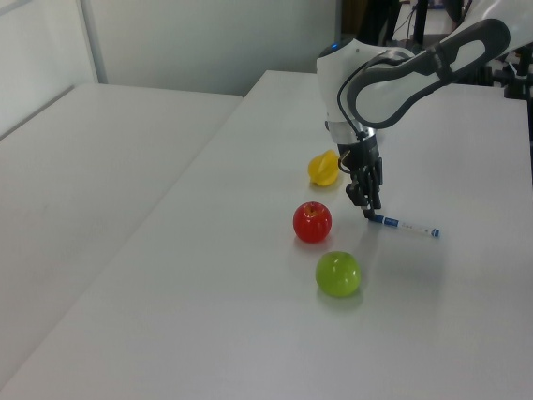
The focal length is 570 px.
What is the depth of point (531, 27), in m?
0.83
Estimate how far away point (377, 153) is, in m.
1.10
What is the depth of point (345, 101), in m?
1.04
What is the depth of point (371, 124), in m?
0.95
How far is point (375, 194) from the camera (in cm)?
118.3
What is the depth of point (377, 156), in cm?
110.6
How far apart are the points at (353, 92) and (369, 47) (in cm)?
11.9
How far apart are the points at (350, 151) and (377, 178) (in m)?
0.10
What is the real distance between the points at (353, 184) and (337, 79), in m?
0.21
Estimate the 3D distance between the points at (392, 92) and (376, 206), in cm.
34.2
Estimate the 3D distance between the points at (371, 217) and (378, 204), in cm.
4.3
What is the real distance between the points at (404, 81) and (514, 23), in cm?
17.0
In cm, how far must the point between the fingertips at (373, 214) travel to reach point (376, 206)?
1.8
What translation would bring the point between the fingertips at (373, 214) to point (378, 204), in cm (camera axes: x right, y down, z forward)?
1.2, -2.0, -0.1
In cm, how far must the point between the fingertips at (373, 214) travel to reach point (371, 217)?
2.8
